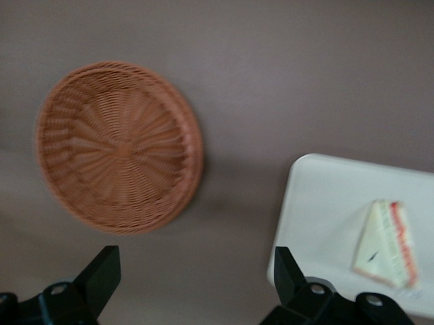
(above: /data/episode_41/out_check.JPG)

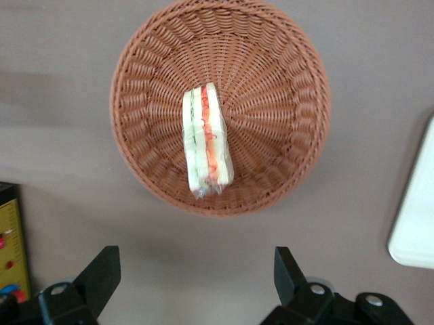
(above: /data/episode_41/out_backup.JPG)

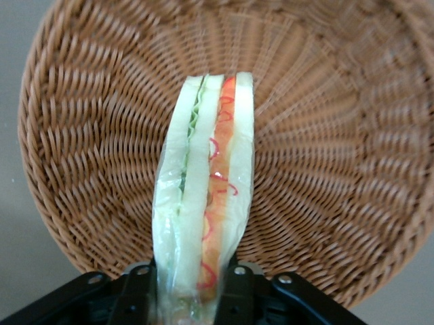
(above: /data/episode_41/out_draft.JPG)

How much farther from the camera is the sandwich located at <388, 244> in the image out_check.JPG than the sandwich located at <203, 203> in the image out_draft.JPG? 13.2 in
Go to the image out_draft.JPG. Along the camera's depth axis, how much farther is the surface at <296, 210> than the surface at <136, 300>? Approx. 5.4 in
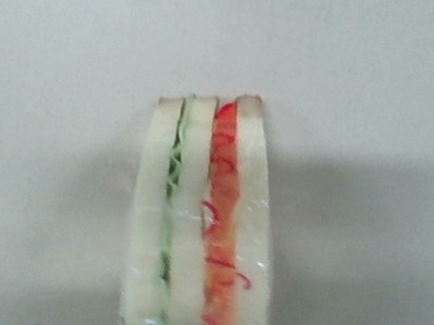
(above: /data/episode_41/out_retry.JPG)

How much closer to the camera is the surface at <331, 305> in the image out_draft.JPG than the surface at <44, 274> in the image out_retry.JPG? 6.1 in
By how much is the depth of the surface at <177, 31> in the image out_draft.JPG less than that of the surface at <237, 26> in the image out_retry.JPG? 1.4 in
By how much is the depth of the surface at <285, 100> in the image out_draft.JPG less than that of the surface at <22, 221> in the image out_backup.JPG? 11.3 in
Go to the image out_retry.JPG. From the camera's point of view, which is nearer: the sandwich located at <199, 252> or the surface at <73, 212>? The sandwich located at <199, 252>
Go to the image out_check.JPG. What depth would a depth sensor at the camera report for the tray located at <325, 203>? Approx. 18.9 in
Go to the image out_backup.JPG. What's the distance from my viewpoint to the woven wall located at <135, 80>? Approx. 14.4 in
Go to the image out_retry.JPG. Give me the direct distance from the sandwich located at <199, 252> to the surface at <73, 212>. Approx. 3.5 in
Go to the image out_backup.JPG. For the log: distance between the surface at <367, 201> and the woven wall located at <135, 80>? Approx. 15.8 in
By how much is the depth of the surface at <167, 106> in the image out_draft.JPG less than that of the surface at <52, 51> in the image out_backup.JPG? 7.2 in
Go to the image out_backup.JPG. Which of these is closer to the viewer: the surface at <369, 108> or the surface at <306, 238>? The surface at <369, 108>
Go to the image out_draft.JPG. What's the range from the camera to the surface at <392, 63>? Approx. 6.8 in
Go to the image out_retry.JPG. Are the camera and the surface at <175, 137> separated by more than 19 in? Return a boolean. False
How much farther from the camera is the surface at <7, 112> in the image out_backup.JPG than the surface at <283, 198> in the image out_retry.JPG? 7.3 in
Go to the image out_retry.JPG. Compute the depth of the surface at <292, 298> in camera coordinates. Approx. 10.1 in
